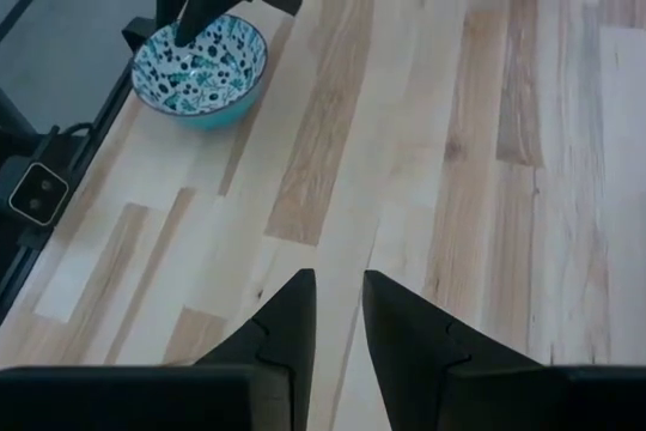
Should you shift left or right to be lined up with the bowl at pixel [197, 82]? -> Left
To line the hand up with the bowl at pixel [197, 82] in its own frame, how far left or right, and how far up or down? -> Left 11.4 centimetres; up 4.8 centimetres
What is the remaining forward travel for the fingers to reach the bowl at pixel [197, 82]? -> 30.6 centimetres
